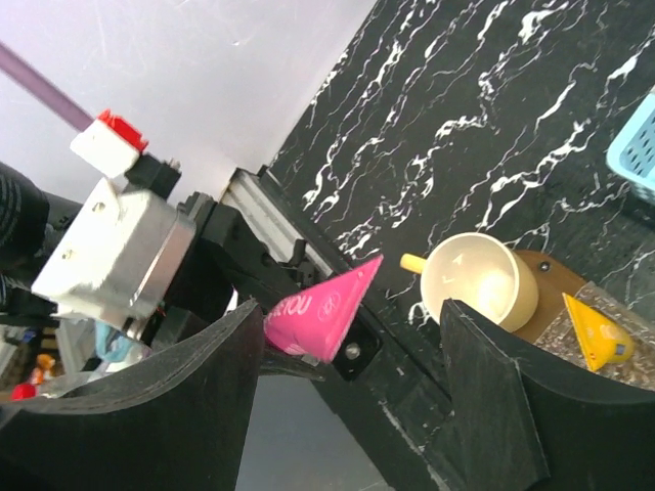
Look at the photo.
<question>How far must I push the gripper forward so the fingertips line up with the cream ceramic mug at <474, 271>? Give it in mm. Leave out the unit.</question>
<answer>134</answer>
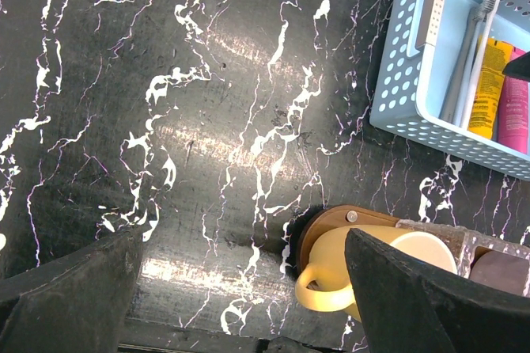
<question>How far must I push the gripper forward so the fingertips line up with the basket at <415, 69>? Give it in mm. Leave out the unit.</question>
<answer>201</answer>
